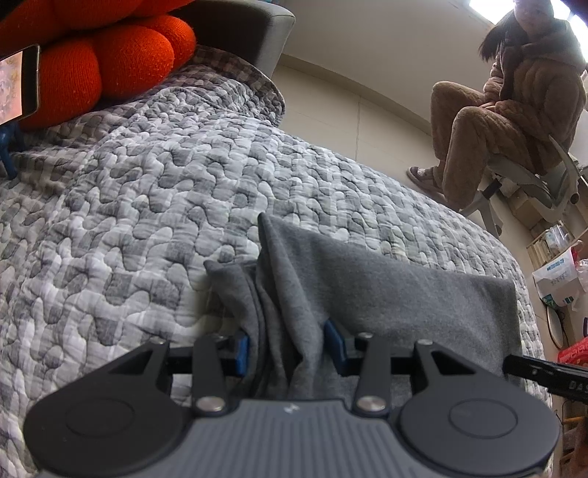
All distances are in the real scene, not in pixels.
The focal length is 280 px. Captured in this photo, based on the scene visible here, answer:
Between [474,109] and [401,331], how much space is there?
3.180ft

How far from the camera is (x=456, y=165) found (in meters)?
0.825

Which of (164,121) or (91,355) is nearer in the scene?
(91,355)

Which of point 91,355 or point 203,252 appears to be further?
point 203,252

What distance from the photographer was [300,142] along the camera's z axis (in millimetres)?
324

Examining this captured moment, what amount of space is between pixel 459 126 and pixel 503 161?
24.2 centimetres

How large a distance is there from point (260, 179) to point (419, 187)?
4.014 feet

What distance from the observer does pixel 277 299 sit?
0.484ft

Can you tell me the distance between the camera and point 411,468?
38 mm

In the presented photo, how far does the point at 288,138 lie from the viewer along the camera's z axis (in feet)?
1.040

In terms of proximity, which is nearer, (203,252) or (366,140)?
(203,252)

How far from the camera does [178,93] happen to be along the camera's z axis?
0.291m

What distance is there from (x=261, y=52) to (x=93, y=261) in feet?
1.487

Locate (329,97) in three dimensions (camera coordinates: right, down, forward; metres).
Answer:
(0.240, -1.005, 1.485)

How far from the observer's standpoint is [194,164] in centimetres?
21.5

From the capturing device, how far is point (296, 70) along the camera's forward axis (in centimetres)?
164.0

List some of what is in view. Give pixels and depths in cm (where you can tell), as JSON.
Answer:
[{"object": "person", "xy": [514, 99]}, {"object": "grey garment", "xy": [397, 291], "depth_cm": 17.3}]

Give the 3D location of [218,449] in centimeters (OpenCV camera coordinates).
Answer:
(-1.5, 3.9, 4.5)
